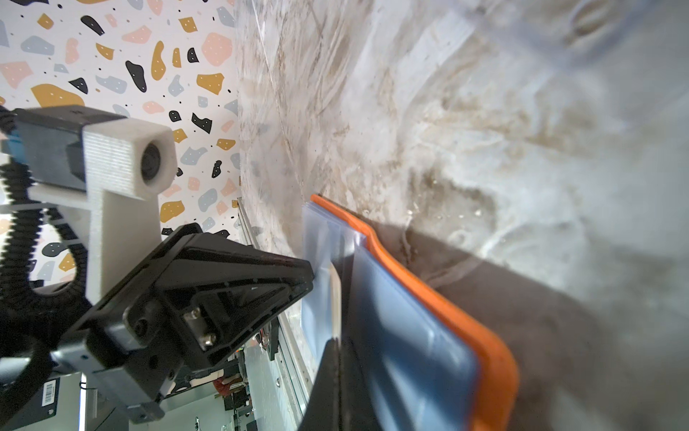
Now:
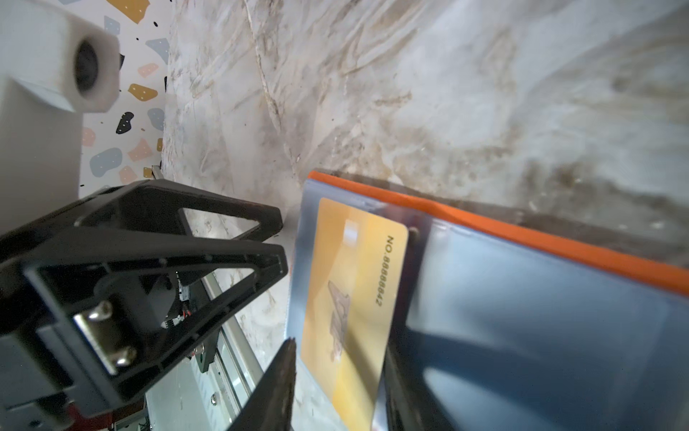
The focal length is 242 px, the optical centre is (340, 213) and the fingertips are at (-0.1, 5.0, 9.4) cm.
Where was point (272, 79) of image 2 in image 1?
[285, 123]
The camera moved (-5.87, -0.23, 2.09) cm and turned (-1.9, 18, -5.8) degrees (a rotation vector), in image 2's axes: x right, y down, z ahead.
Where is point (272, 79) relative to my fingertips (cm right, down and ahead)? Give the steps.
Match in image 1: (285, 123)
Lens distortion: small
Without the rotation = (285, 123) rotated by (1.9, -18, 5.8) degrees = (206, 91)
Shift in x = 206 - 272 = -66 px
Pixels from centre = 206 - 340 = -134 px
Depth = (focal length * move right - pixels from centre * move ahead) / shift = (242 * (-5.87) - (-134) * 2.09) / (-66) = (-1420.54 - (-280.06)) / (-66) = -1140.48 / (-66) = 17.3 cm
Right of the camera: about -4.9 cm
Down from the camera: about -9.0 cm
Offset = (right, down, depth) - fingertips = (-4.9, -9.0, 17.3) - (-0.1, 5.0, 9.4) = (-4.8, -14.0, 7.9) cm
If I closed now, would that point be between the fingertips? no
